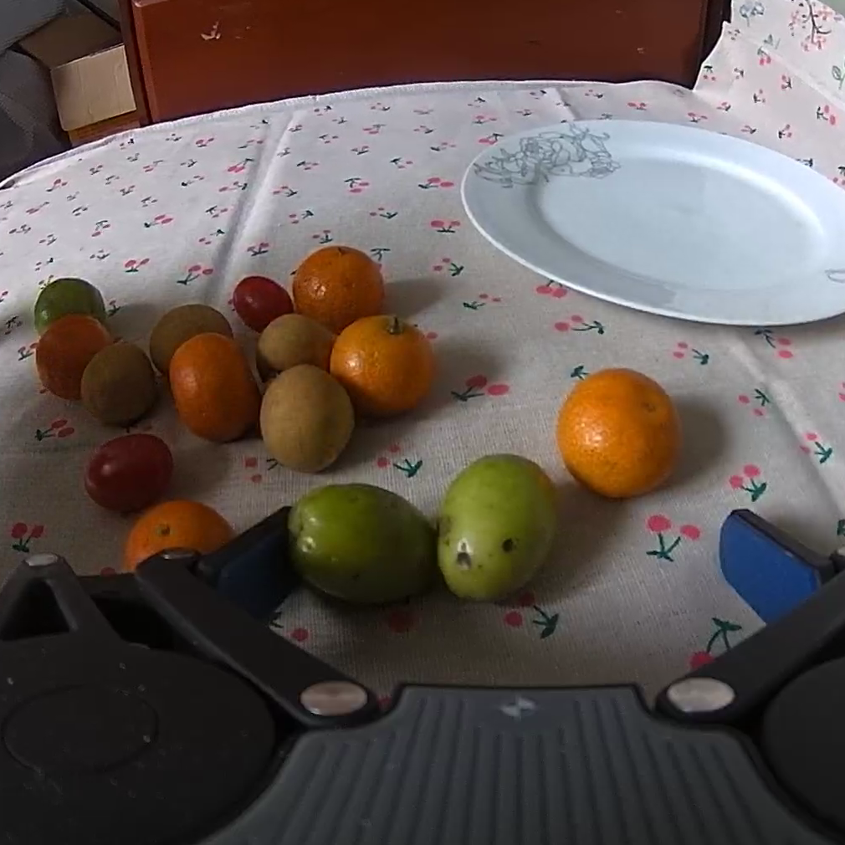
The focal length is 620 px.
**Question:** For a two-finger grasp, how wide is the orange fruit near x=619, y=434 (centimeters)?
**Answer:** Maybe 3.3 centimeters.

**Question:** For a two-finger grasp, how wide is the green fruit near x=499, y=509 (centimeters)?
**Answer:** Maybe 2.7 centimeters.

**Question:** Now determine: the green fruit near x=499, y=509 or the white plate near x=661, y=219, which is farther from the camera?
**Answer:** The white plate is further away.

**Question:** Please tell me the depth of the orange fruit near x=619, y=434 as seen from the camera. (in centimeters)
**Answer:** Depth: 15.4 centimeters.

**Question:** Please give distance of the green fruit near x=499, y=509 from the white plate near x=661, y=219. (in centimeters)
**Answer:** The distance is about 19.4 centimeters.

